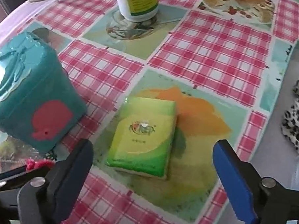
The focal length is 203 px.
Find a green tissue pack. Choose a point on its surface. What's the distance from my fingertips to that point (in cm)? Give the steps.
Where the fingertips would meet: pixel (152, 143), depth ≈ 12.9 cm
Green tissue pack: pixel (143, 141), depth ≈ 15.0 cm
Ahead = object depth - fingertip depth = 15.0 - 12.9 = 2.1 cm
Right of the fingertips ≈ -0.7 cm
Down from the fingertips ≈ 0.5 cm
Straight-line distance = √(ahead² + right² + down²) = √(2.1² + (-0.7)² + 0.5²) = 2.3 cm
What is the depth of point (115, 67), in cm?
22.9
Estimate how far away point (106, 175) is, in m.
0.162
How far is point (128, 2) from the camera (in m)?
0.247
